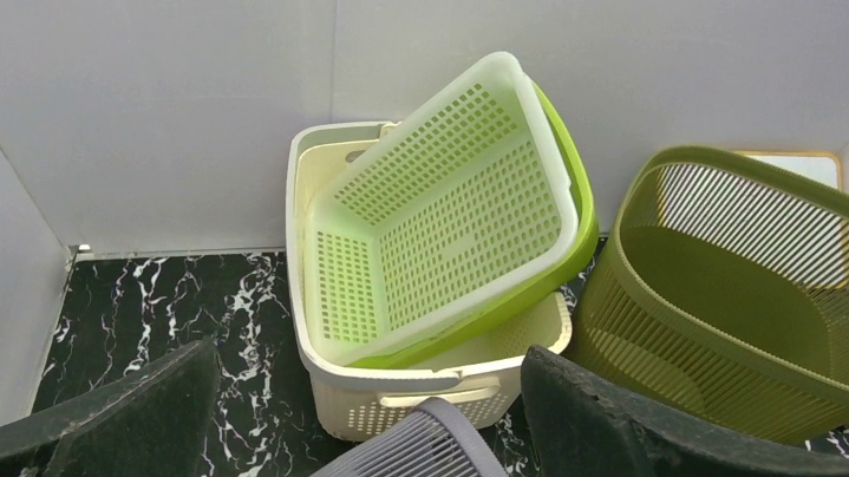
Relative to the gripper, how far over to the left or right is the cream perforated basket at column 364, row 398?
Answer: Left: 0.9 cm
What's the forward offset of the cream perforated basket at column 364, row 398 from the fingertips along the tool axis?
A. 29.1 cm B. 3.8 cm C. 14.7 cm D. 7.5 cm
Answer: C.
